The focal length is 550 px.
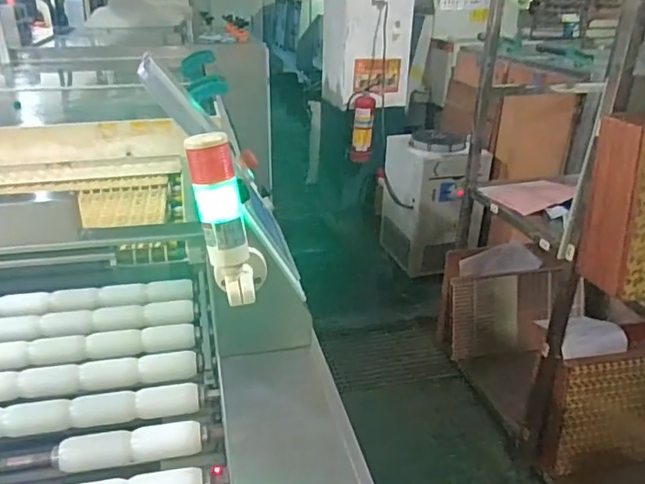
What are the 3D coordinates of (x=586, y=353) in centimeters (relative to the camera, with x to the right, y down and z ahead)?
(75.8, 32.3, 160.5)

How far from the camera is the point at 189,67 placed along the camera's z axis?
2.24 metres

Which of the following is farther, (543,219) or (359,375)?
(359,375)

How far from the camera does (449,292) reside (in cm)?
208.4

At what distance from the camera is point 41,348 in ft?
2.85

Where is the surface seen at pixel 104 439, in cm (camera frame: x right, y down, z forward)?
(-28.3, 25.6, 69.3)

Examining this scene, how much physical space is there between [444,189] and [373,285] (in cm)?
58.8

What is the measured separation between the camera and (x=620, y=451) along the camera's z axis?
5.310ft

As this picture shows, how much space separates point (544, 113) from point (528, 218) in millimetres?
689

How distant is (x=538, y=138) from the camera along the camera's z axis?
2267mm

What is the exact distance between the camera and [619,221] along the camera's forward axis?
1.27 meters

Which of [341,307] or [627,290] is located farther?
[341,307]

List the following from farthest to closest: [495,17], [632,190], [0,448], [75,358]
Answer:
[495,17] → [632,190] → [75,358] → [0,448]

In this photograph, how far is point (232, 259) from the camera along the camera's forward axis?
647 millimetres

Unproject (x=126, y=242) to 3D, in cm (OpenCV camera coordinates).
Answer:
(-43.8, 0.0, 120.6)

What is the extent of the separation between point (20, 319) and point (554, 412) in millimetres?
1427

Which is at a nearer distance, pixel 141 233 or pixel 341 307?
pixel 141 233

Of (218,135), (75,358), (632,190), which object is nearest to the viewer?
(218,135)

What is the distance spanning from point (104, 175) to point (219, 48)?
3.588ft

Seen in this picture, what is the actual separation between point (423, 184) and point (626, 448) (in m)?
1.26

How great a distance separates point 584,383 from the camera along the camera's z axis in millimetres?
1617

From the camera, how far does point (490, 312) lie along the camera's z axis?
2.14 meters

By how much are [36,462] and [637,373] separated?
1605 millimetres
